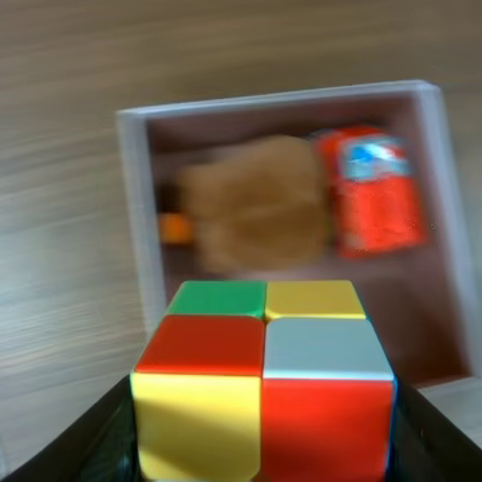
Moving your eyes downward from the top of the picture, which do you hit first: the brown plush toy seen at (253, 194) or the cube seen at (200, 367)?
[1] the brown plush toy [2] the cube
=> 1
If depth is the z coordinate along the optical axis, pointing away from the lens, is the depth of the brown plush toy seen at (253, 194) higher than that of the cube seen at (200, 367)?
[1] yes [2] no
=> 1
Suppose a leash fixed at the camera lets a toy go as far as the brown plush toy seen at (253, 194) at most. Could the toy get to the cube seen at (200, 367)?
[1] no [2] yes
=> 2
